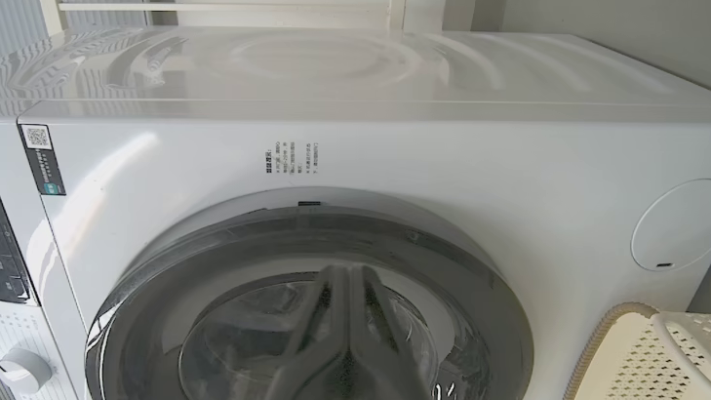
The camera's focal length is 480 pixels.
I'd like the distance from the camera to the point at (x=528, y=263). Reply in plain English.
The distance from the camera to the point at (x=528, y=263) is 47.4 cm.

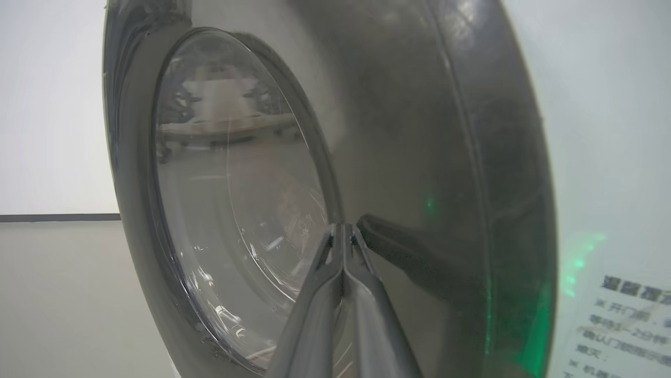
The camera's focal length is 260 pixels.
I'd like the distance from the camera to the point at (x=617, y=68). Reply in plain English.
The distance from the camera to the point at (x=617, y=68) is 5.8 cm.

